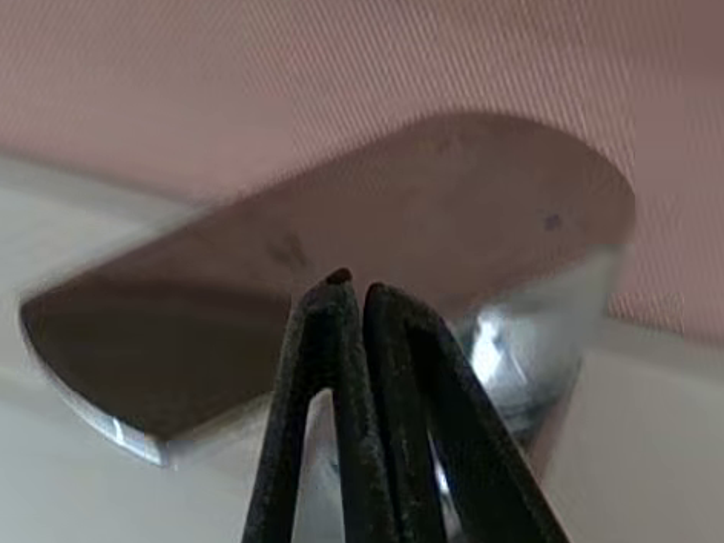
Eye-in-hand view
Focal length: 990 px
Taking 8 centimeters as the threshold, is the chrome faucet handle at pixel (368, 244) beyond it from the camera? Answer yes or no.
Yes.
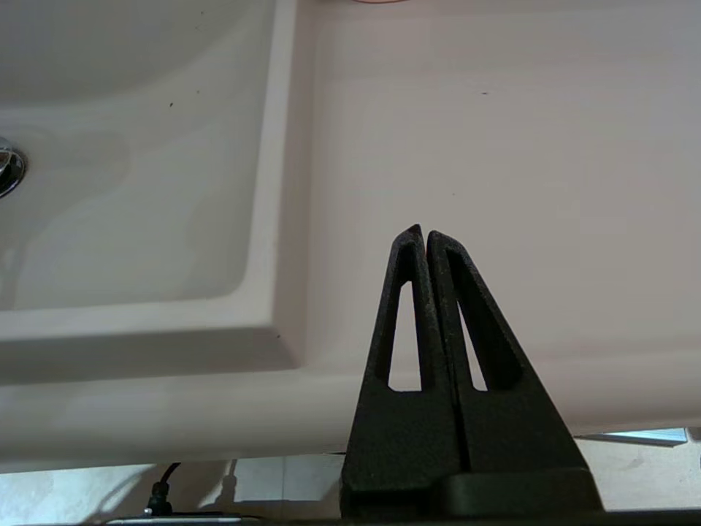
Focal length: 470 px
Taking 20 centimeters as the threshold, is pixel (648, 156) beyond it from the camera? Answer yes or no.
Yes.
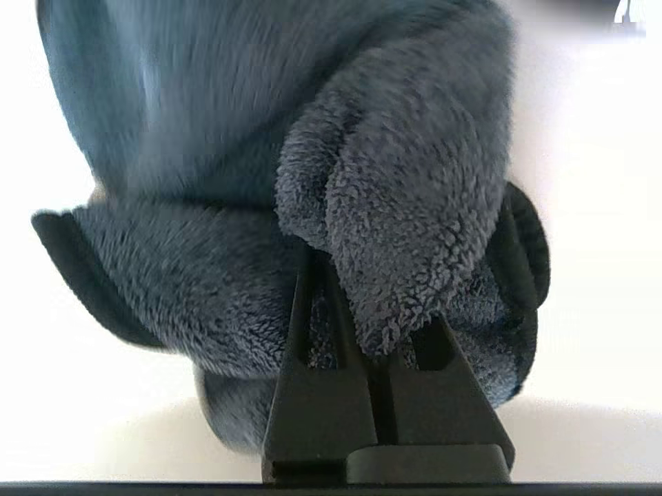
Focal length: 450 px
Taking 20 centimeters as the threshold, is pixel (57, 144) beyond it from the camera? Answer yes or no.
No.
